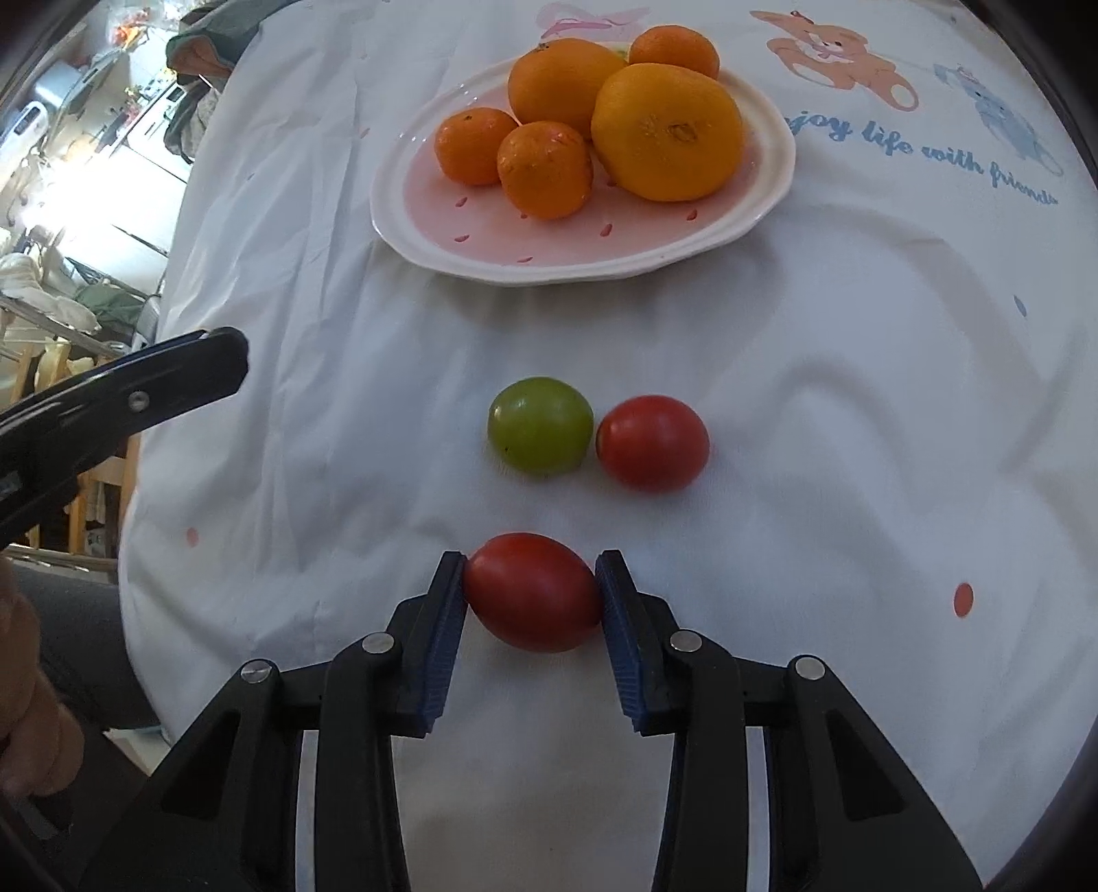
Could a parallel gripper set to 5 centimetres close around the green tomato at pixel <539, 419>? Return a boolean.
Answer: true
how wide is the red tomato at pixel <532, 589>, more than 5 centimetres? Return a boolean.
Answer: false
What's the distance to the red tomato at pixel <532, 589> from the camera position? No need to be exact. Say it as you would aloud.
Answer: ten centimetres
